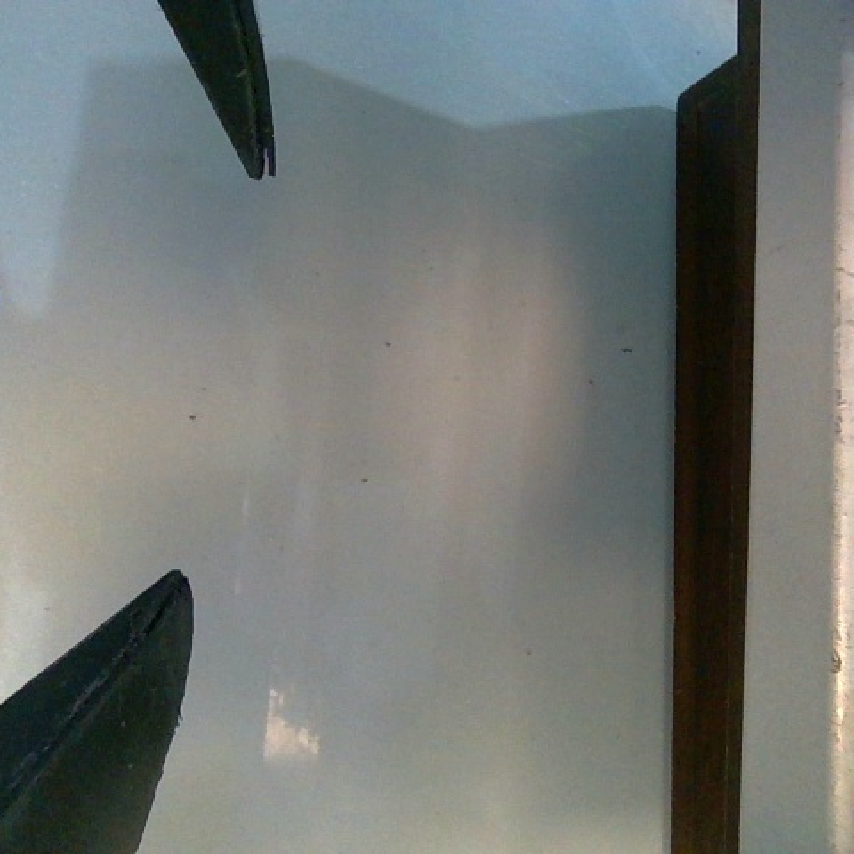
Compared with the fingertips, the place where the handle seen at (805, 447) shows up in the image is higher.
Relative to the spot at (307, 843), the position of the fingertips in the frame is higher.
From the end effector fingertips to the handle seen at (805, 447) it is 4.6 centimetres.
